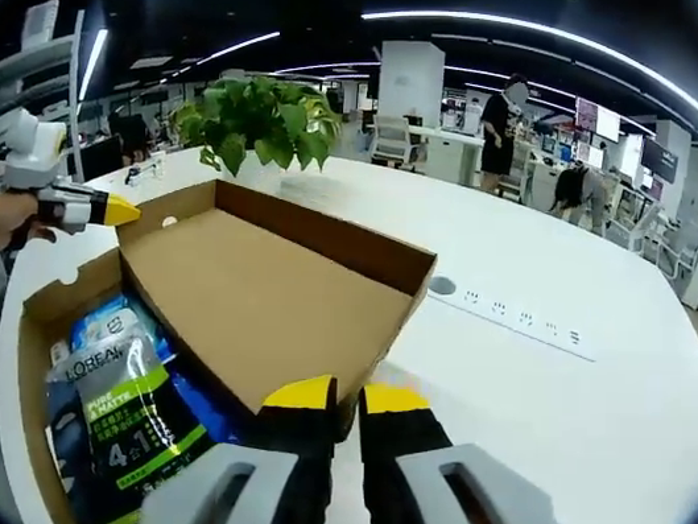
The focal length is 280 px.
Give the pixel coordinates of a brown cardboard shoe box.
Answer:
(37,382)

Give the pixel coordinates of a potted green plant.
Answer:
(257, 124)

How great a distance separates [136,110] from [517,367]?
716.2 cm

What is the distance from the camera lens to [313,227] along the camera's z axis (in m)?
0.25

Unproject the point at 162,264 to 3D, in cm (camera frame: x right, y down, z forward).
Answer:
(-17.8, 0.3, 22.4)

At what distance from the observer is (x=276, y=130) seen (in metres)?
0.48

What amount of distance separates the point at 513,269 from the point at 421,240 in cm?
17.3

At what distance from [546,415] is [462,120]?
18.079 ft

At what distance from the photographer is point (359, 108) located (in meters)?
5.23

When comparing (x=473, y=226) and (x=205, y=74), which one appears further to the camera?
(x=205, y=74)

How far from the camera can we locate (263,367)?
14.8 centimetres

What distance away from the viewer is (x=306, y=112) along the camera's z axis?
476 millimetres

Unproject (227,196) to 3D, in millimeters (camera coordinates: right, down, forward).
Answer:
(-148, -81, 311)

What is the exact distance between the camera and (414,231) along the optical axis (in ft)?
1.67

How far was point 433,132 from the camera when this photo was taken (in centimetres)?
284.2

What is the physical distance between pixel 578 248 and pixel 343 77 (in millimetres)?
6021

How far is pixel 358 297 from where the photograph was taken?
0.683 ft

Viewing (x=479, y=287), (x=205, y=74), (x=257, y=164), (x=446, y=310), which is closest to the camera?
(x=446, y=310)

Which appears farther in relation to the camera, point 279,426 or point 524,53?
point 524,53

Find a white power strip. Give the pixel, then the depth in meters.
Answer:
(508, 309), 0.326 meters
